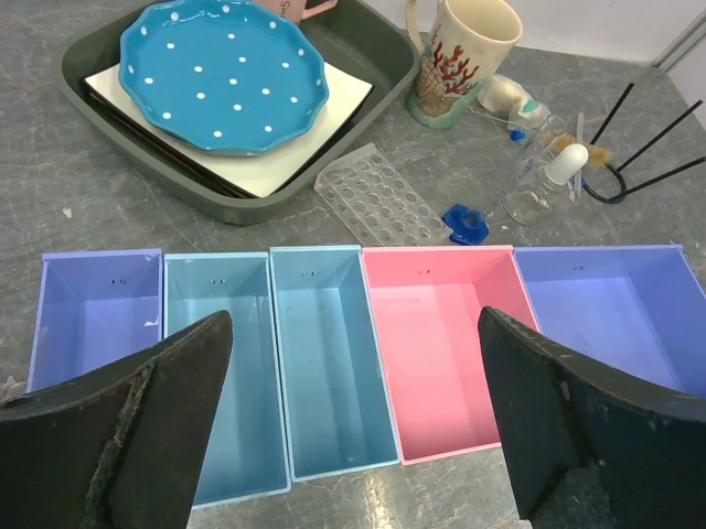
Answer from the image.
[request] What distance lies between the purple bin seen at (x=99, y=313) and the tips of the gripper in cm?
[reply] 28.9
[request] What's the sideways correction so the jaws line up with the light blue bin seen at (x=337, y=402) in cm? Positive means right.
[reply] -1.7
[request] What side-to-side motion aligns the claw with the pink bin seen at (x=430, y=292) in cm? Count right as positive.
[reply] +7.5
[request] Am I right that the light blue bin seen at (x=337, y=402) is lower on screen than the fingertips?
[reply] yes
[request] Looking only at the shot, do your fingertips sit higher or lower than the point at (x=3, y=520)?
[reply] higher
